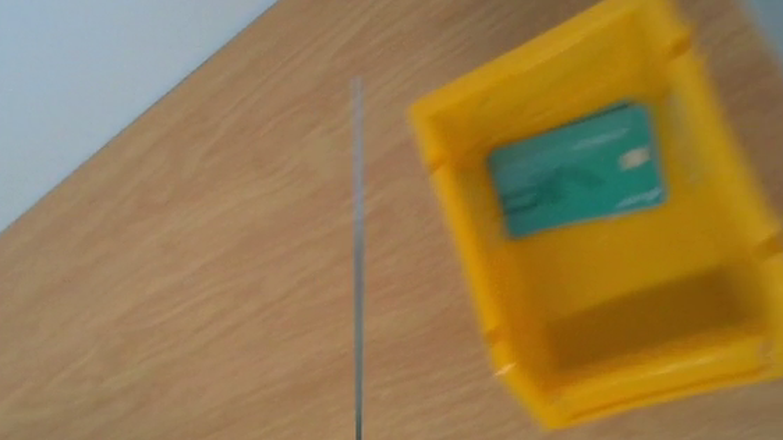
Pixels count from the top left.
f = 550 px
**Can you estimate how long the yellow bin is? Answer in a sentence.**
Taking its longest dimension, the yellow bin measures about 0.180 metres.

**Give the 3D distance separating the yellow bin at column 669, row 301 and the teal credit card at column 591, row 169. Answer in a sentence.**
The estimated distance from the teal credit card at column 591, row 169 to the yellow bin at column 669, row 301 is 0.082 metres.

**The teal credit card — how wide is it in reality? Tell me briefly.**
The teal credit card has a width of 0.055 metres.

